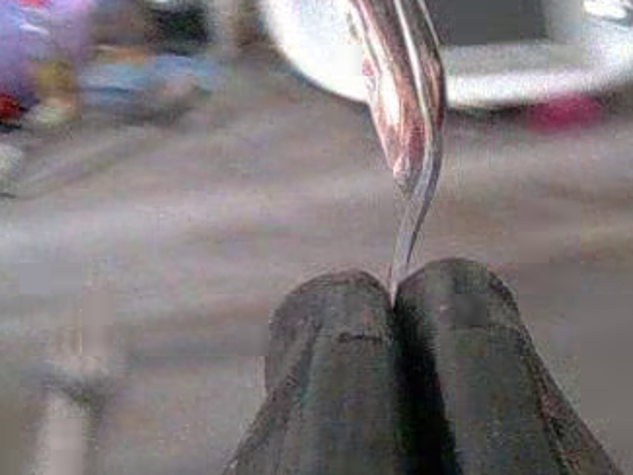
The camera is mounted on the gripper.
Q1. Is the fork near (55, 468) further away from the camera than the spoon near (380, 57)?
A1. Yes

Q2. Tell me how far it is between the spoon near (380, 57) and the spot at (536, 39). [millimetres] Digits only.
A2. 390

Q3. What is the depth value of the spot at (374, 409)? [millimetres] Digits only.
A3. 66

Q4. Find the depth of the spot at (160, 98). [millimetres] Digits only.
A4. 551

